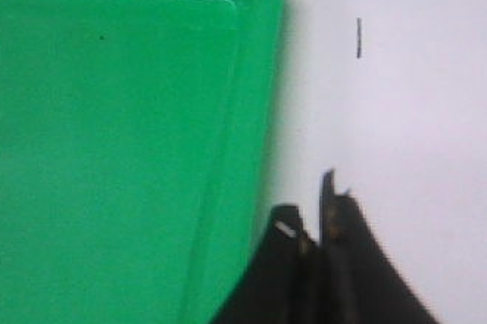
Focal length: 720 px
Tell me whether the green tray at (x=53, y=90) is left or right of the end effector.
For the green tray, it's left.

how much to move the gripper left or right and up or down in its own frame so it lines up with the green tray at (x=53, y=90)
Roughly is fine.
Move the gripper 12cm to the left and 6cm down.

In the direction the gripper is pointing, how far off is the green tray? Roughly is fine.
The green tray: 22cm.

